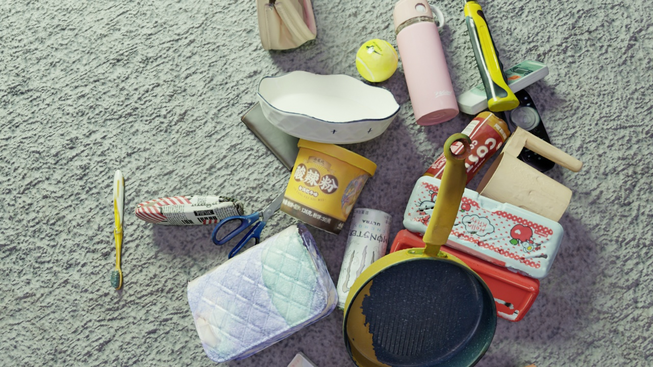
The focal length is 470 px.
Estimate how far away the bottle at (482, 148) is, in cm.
68.8
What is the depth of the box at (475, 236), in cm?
63.5
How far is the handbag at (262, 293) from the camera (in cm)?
65.3
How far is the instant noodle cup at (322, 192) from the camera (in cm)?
67.4
